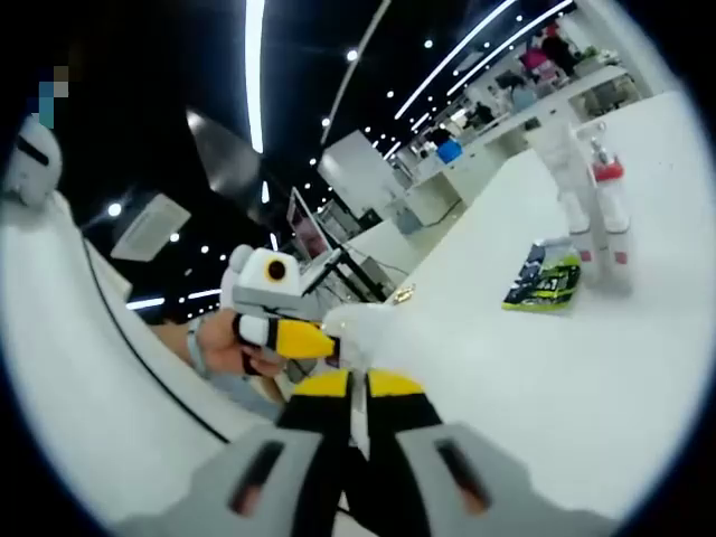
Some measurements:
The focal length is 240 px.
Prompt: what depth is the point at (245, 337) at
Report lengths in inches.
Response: 7.1 in

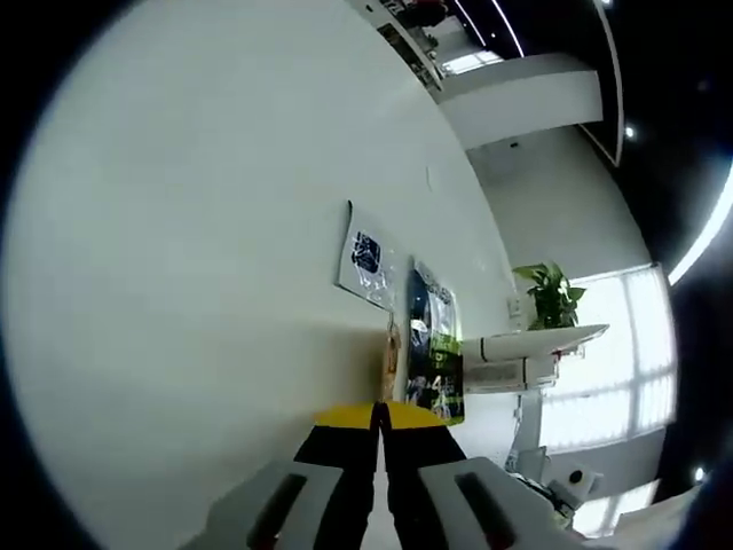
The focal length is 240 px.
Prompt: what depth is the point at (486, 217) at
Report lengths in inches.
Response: 31.9 in

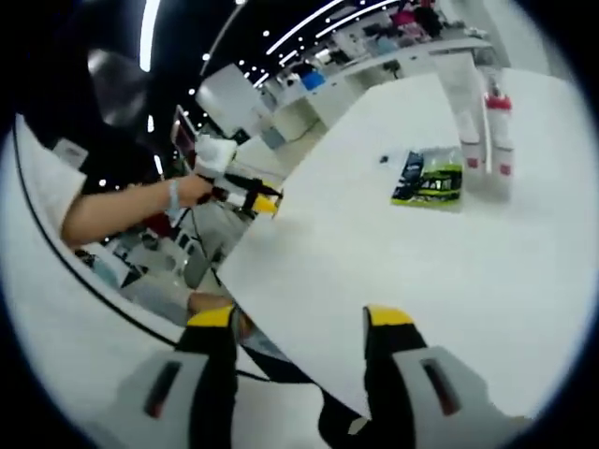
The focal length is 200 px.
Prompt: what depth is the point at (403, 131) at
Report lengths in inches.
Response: 15.8 in

